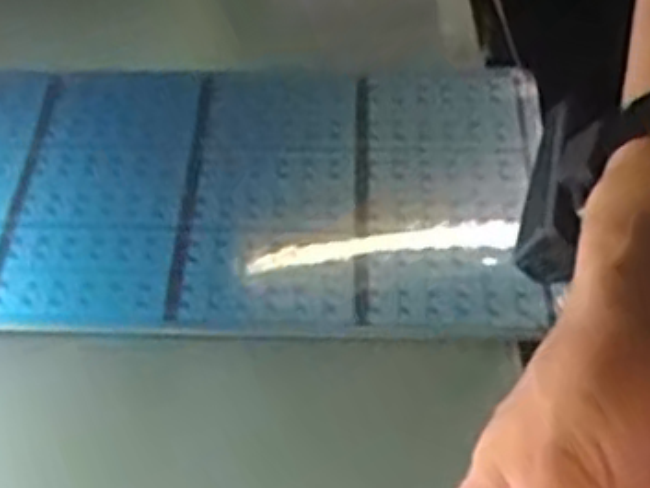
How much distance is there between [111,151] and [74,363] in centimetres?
20.0

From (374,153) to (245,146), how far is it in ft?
0.326

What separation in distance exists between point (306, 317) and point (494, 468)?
1.281ft

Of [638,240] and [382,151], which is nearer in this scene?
[638,240]

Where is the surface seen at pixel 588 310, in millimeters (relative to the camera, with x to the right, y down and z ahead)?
(81, 20, 339)

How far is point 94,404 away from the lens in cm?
69.3

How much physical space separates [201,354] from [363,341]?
0.346ft

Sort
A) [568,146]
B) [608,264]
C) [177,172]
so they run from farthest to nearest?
[177,172], [568,146], [608,264]

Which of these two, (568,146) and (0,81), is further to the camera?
(0,81)

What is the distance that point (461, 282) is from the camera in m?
0.742

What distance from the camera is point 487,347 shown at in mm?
717

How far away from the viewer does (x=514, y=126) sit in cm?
88.3

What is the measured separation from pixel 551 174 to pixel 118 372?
1.207ft

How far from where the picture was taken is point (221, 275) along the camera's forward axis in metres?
0.747

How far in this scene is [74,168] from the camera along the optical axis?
813 millimetres

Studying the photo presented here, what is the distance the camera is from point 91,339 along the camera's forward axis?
70.1 centimetres

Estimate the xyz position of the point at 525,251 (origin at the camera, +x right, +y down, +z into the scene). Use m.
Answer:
(0.076, 0.003, 0.415)

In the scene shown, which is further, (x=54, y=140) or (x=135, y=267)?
(x=54, y=140)

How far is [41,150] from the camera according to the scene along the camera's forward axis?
32.86 inches

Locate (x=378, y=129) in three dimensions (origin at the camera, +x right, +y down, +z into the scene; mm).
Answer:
(42, -90, 860)

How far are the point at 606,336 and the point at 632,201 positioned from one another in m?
0.055

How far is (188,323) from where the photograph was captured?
2.329 ft

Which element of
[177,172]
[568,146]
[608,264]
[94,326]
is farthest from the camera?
[177,172]
